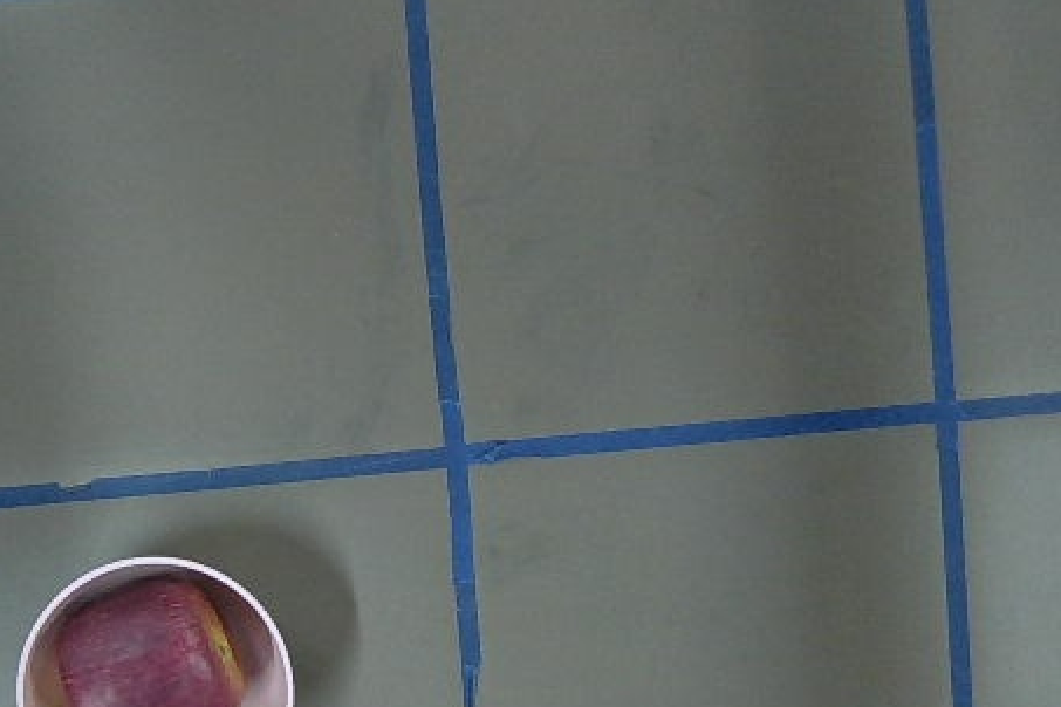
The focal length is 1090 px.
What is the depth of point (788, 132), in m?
0.51
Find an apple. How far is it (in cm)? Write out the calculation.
Pixel: (148, 668)
Edge pixels: (72, 702), (227, 635)
Apparent span = √((227 − 72)² + (702 − 635)²) = 169 px
Physical span ≈ 7.2 cm
Distance from the camera = focal length × physical span / apparent span = 1090 × 7.2 / 169 = 46.4 cm
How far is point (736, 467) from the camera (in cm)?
51.7
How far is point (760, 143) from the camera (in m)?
0.51
